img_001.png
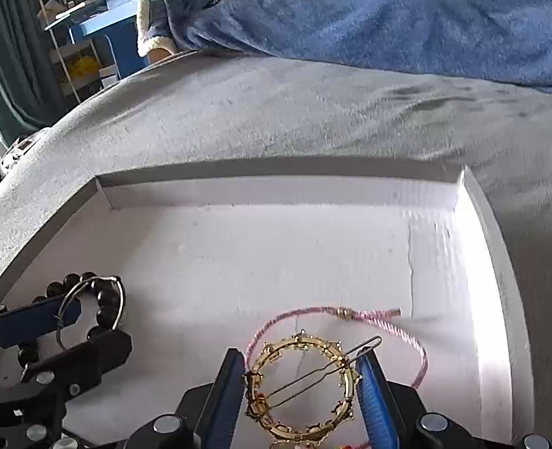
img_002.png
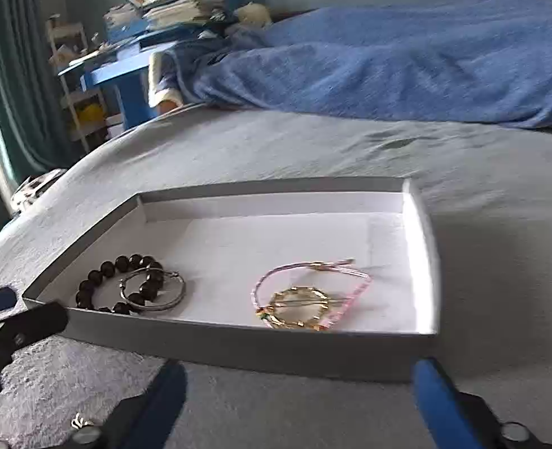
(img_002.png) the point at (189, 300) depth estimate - 0.24 m.
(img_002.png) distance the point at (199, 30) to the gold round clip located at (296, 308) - 1.33 m.
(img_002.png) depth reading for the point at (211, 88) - 0.93 m.
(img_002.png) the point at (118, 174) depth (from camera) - 0.58 m.
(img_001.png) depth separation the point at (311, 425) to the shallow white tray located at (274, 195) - 0.12 m.
